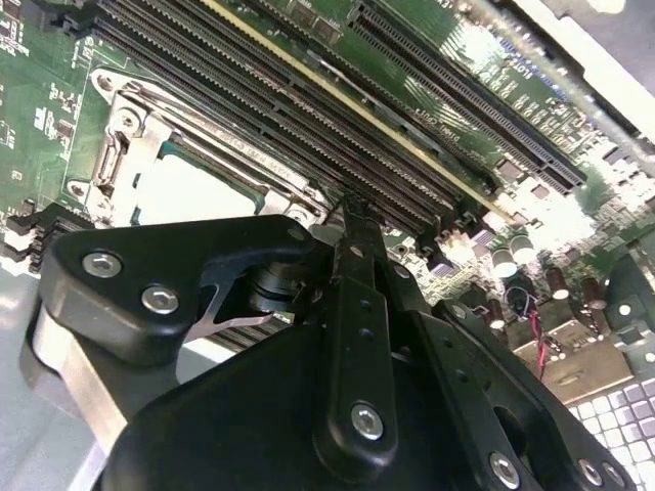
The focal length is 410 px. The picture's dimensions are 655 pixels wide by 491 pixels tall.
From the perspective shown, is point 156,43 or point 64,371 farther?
point 156,43

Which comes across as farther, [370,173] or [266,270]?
[370,173]

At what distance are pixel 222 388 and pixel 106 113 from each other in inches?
4.97

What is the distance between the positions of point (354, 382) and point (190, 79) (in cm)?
11.1

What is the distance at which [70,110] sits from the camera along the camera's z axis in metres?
0.149

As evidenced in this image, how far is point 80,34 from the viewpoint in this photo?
118 millimetres

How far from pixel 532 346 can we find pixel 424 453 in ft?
0.420

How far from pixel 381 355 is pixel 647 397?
12.5 centimetres

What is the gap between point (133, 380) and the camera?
0.219 ft

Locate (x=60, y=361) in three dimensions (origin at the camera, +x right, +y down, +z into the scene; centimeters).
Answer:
(-4.7, 2.1, 7.2)

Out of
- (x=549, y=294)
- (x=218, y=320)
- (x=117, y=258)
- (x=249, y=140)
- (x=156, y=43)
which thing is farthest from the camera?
(x=549, y=294)

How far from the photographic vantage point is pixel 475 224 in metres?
0.139

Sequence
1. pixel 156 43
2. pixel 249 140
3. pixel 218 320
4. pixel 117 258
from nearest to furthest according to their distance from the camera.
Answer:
pixel 117 258, pixel 218 320, pixel 156 43, pixel 249 140

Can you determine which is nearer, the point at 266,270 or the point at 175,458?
the point at 175,458

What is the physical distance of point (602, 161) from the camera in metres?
0.133

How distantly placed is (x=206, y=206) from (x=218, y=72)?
5.1cm

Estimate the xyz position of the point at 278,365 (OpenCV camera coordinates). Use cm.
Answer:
(-0.8, 2.2, 7.4)

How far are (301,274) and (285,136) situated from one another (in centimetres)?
5.5

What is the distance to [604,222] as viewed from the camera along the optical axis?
0.147 m

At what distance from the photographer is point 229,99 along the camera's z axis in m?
0.136

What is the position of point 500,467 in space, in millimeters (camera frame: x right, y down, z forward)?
(28, 36, 64)

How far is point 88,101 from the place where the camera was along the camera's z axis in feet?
0.477

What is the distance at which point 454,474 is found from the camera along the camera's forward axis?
0.065m
